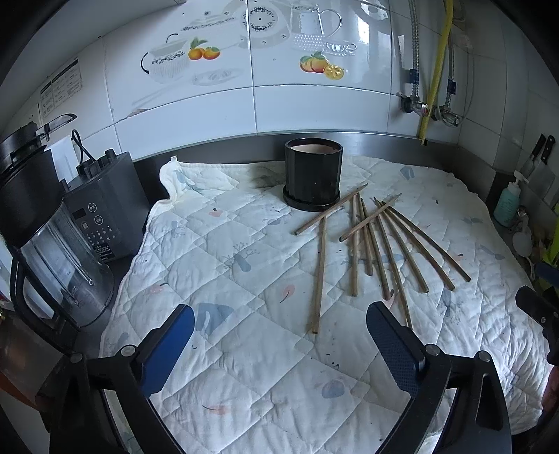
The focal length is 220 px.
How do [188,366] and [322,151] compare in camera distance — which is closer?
[188,366]

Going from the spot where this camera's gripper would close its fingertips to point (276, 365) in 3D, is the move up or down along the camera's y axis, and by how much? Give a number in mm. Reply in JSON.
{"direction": "down", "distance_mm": 89}

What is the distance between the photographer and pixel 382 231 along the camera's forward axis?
1.090 ft

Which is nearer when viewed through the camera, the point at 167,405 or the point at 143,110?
the point at 167,405

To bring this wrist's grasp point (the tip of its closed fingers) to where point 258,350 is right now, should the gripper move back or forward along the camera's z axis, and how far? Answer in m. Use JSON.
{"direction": "forward", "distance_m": 0.075}

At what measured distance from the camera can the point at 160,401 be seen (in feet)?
0.500

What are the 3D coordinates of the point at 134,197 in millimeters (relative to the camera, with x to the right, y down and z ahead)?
(-278, -86, 338)

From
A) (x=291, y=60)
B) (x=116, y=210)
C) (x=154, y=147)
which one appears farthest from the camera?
(x=154, y=147)

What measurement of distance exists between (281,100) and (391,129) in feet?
0.969

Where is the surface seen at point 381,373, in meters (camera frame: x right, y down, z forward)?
(0.104, 0.134, 0.173)

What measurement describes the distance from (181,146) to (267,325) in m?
0.407

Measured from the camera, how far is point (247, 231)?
35.1 centimetres

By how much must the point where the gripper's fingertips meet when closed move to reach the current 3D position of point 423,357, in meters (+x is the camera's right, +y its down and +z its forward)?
(0.054, 0.008, -0.072)

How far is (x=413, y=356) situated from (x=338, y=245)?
262 mm

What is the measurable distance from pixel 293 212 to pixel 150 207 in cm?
30.9

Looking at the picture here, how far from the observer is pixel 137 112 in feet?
1.084

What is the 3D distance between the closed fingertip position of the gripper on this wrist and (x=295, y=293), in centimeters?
13.2

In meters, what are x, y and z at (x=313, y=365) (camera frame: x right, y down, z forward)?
(0.034, 0.123, 0.190)

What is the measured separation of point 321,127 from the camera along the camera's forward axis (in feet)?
1.437

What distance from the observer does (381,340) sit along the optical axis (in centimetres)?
9.1

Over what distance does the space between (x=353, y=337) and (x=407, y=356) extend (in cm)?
16.1

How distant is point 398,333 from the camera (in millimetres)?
77

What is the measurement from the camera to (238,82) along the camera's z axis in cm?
34.3

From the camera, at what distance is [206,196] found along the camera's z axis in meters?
0.442

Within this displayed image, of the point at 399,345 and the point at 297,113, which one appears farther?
the point at 297,113

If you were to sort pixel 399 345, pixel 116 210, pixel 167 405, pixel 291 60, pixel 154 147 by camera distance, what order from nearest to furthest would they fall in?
pixel 399 345 < pixel 167 405 < pixel 116 210 < pixel 291 60 < pixel 154 147

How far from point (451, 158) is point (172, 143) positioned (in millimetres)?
803
